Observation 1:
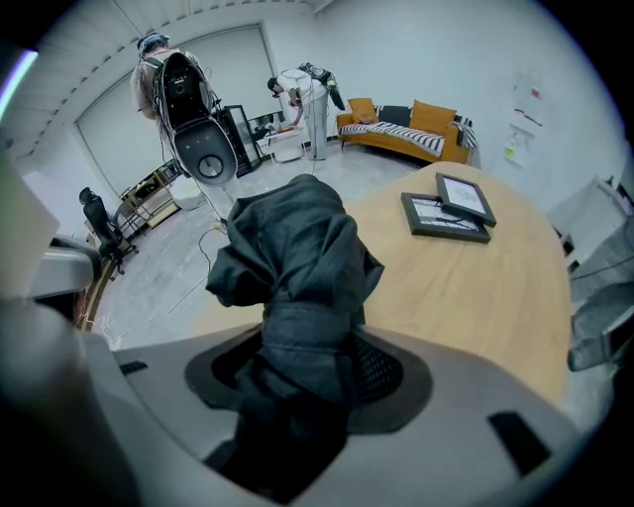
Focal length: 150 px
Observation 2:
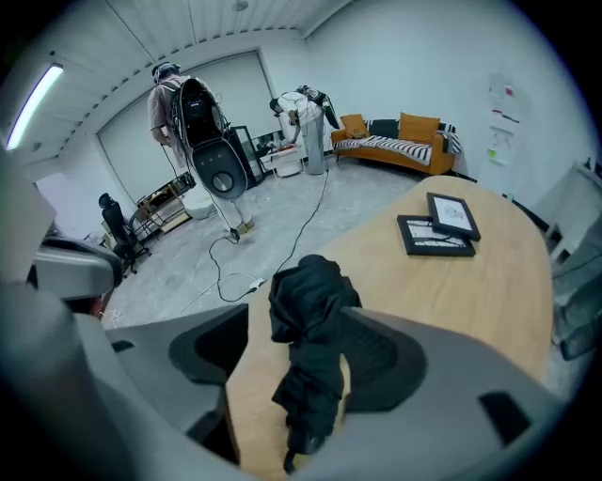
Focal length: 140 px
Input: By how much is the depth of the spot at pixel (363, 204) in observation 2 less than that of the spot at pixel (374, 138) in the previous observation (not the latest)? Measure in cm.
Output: 29.8 centimetres
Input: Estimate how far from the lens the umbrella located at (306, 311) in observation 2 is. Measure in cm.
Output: ~15.3 centimetres
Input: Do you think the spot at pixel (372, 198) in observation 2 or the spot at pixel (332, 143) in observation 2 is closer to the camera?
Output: The spot at pixel (372, 198) in observation 2
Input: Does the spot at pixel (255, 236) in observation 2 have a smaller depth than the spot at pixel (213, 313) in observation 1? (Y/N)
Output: N
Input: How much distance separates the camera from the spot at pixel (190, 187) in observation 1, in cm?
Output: ~162.4 centimetres
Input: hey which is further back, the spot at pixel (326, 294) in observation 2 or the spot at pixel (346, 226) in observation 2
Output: The spot at pixel (346, 226) in observation 2
